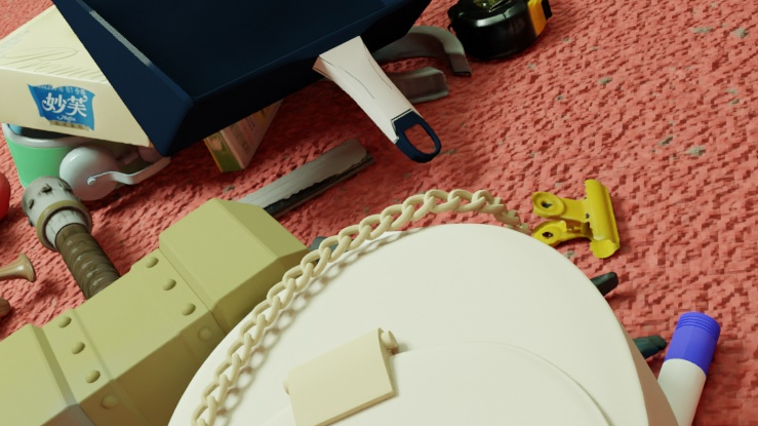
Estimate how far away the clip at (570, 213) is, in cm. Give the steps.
Endpoints: (532, 234), (619, 234)
Real size ≈ 4.9 cm
Apparent size = 619 - 532 = 87 px
Focal length ≈ 940 px
Depth = focal length × real size / apparent size = 940 × 4.9 / 87 = 52.9 cm
